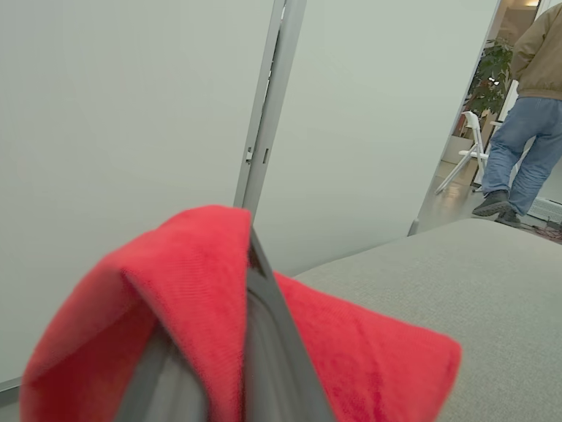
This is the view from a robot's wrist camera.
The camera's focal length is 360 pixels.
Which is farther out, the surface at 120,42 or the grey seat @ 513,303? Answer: It would be the grey seat @ 513,303.
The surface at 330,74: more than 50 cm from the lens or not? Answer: Yes.
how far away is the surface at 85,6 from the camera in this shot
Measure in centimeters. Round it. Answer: The surface at 85,6 sits about 42 cm away.
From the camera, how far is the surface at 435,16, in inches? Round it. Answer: 41 in.
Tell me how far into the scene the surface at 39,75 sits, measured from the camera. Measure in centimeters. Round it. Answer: It's 41 cm away.
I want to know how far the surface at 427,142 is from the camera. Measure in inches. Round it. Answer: About 53 in from the camera.
